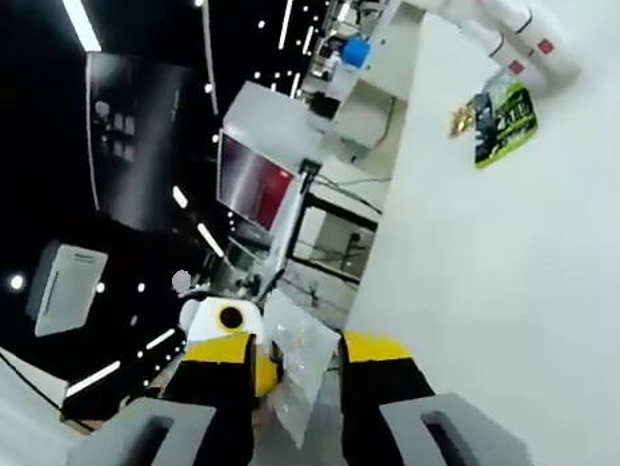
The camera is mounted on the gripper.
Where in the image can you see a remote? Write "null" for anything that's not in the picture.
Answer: null
Could you estimate how far point (312,34) is from the camera? Round it.
Answer: 16 ft
Figure out whether the screen at (256,180) or point (180,70) is nearer the camera. Write "null" for anything that's not in the picture.
Answer: Point (180,70)
